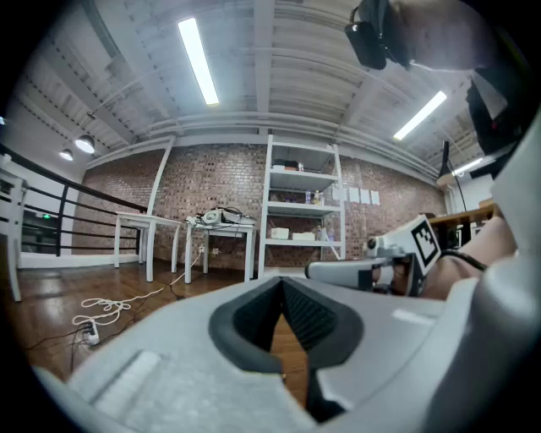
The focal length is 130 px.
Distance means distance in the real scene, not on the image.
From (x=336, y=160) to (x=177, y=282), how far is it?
92.99 inches

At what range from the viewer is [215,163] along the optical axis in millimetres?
1941

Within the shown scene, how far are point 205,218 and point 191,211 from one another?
80.6 cm

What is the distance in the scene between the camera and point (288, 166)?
144.3 centimetres

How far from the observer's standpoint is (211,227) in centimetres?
122.2

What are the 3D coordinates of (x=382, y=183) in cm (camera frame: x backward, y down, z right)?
(-209.7, -64.3, 222.6)

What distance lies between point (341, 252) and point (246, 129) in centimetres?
248.9

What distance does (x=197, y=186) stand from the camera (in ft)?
6.10

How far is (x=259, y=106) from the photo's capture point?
59.43 inches

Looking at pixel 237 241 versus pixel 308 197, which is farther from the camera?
pixel 237 241

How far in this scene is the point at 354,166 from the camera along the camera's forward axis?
2.11m

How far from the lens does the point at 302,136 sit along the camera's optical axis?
85.92 inches

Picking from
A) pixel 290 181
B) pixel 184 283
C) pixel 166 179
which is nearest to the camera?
pixel 184 283

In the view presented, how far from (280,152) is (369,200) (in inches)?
71.19

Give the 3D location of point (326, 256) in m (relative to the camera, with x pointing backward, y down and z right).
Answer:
(-1.779, 0.619, 0.799)

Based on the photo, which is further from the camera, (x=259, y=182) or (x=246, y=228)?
(x=259, y=182)

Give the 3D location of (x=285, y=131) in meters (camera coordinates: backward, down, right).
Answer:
(-2.095, -1.546, 0.221)

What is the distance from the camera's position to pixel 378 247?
15.5 centimetres

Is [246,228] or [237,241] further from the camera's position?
[237,241]

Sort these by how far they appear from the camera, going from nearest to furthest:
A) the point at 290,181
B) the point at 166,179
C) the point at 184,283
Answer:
the point at 184,283 → the point at 290,181 → the point at 166,179

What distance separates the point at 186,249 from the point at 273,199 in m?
1.34

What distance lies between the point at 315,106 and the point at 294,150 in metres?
1.02

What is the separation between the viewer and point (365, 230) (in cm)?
190.5
